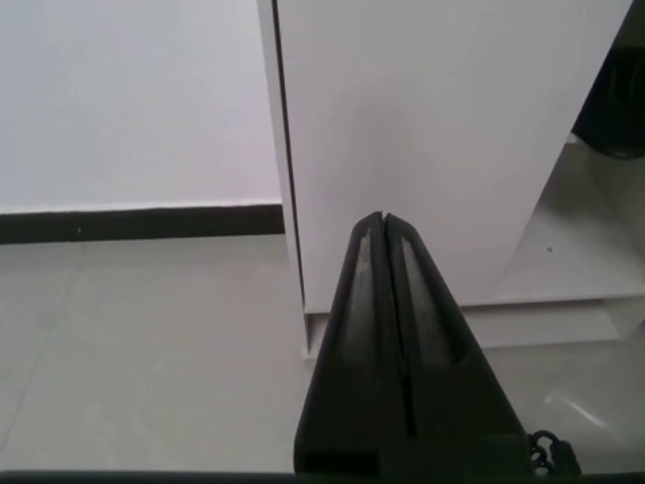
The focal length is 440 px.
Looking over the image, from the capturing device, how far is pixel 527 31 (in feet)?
1.053

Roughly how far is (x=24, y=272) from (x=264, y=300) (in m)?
0.436

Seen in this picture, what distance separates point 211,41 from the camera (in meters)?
0.601

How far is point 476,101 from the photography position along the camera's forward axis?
36.3 centimetres

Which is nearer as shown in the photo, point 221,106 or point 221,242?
point 221,106

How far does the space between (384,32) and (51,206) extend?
2.328 feet

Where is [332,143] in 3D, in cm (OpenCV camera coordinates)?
(1.0, -8.7, 38.7)

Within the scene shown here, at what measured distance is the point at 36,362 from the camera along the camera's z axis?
71.1cm

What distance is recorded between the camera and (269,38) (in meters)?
0.317

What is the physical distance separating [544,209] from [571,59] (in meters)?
0.404

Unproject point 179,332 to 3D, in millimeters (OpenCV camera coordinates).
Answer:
(-234, 150, 733)

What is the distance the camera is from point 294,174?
1.345 feet

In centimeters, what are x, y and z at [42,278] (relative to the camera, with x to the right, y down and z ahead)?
(-49.5, 6.6, 80.0)

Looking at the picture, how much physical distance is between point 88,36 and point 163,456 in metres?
0.580

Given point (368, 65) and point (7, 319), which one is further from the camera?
point (7, 319)

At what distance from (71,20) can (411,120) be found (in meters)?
0.487

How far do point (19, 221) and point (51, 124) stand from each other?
22.1 centimetres

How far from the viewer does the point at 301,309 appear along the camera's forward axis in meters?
0.573

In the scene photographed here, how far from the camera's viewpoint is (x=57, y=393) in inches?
26.74

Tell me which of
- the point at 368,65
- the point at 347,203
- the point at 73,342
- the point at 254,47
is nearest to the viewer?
the point at 368,65

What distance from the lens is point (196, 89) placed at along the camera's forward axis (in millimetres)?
649

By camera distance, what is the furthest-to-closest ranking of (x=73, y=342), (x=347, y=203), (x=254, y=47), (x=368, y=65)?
(x=73, y=342) → (x=254, y=47) → (x=347, y=203) → (x=368, y=65)

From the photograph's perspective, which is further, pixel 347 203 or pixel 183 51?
pixel 183 51
